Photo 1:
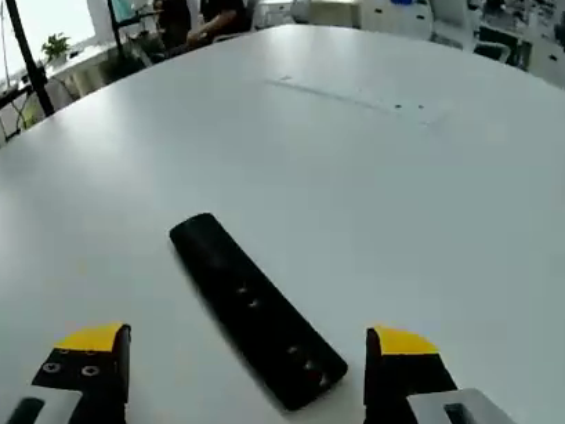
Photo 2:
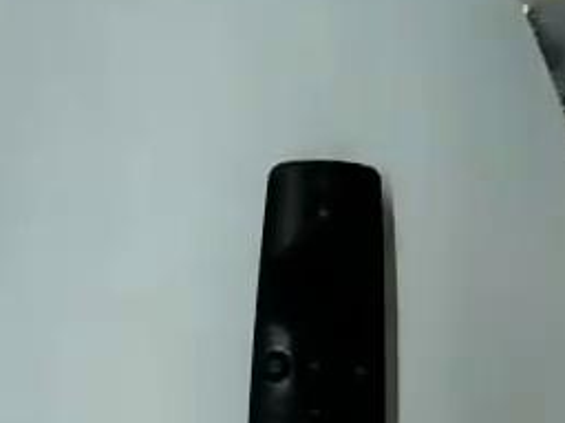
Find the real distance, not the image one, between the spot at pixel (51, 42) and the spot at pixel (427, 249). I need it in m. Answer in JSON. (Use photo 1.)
{"value_m": 3.193}
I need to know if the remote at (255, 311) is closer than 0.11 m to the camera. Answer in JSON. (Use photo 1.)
{"value": false}
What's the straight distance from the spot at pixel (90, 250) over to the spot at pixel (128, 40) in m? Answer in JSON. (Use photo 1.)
{"value_m": 2.014}
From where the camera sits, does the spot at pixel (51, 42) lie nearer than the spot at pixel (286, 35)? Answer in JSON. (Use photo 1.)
{"value": false}
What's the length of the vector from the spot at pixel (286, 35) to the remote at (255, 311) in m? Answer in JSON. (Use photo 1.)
{"value_m": 0.898}
